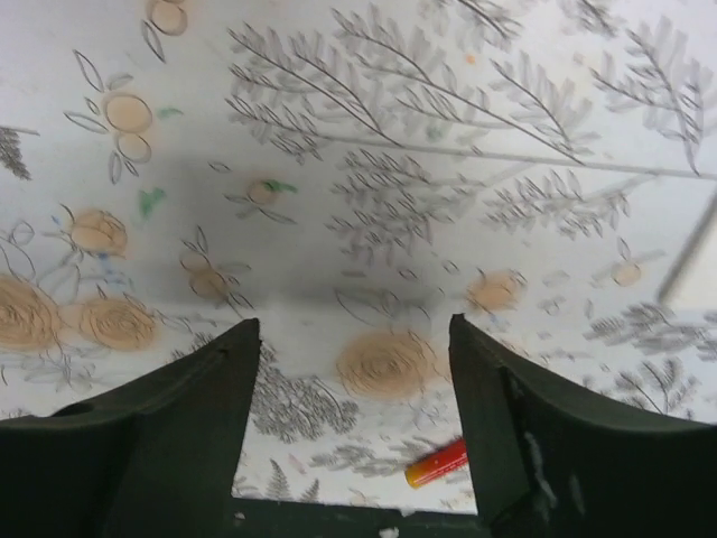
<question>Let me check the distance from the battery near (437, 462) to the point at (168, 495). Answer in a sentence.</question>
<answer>The vector from the battery near (437, 462) to the point at (168, 495) has a length of 16.5 cm.</answer>
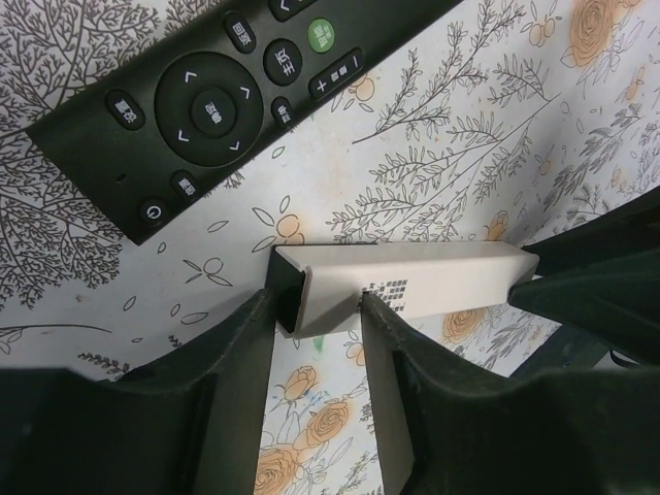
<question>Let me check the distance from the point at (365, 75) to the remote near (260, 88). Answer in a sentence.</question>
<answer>The vector from the point at (365, 75) to the remote near (260, 88) has a length of 5.0 cm.</answer>
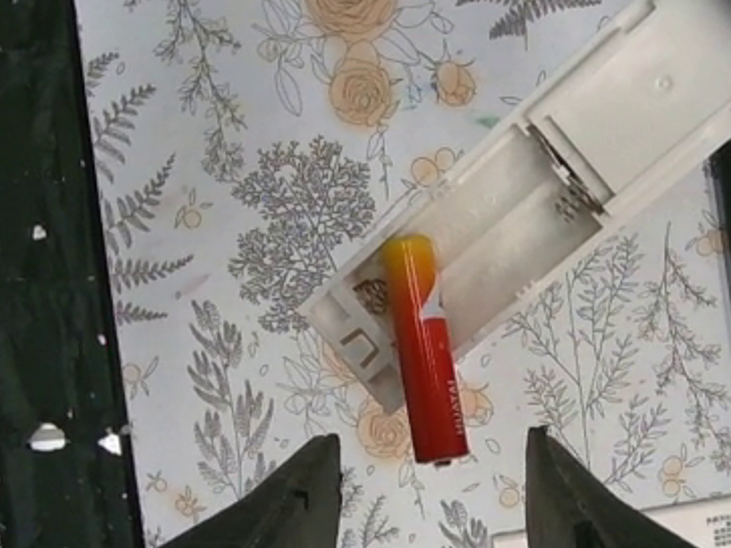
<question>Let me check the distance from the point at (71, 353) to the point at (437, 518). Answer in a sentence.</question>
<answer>The vector from the point at (71, 353) to the point at (437, 518) has a length of 18.0 cm.</answer>
